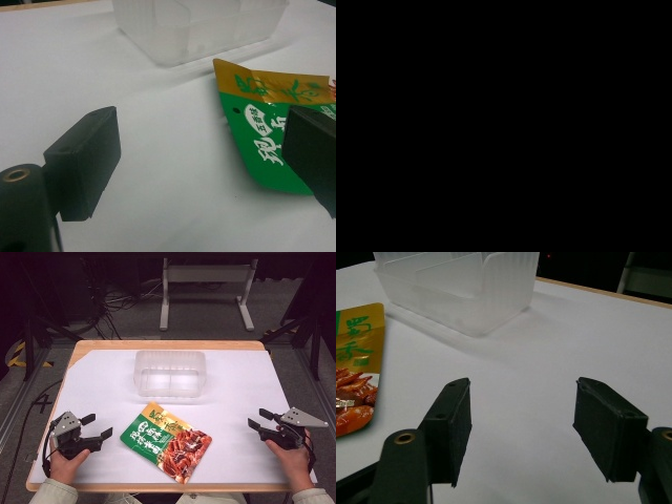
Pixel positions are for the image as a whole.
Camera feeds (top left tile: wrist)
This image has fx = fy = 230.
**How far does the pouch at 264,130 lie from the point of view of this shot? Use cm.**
About 19.5 centimetres

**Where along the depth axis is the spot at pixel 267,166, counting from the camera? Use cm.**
About 16.3 centimetres

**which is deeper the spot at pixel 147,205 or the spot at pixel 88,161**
The spot at pixel 147,205

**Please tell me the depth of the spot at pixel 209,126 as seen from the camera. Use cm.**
About 21.0 centimetres

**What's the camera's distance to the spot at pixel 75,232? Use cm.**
About 14.0 centimetres

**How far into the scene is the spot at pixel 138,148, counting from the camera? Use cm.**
About 18.7 centimetres

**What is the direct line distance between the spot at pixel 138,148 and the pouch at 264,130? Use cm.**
About 10.9 centimetres

